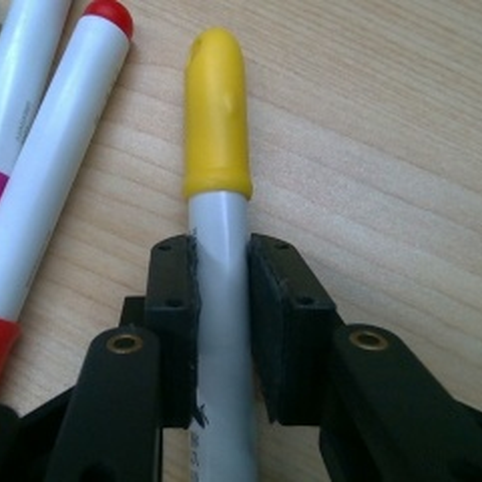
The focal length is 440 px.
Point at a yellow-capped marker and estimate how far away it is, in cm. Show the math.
Location: (215, 141)
Endpoints: (185, 112), (246, 112)
Size in the image = 246 - 185 = 61 px
Actual size ≈ 1.3 cm
Depth = focal length × actual size / size in the image = 440 × 1.3 / 61 = 9.4 cm
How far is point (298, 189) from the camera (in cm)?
11.9
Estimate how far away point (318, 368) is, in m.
0.071
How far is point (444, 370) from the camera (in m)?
0.109
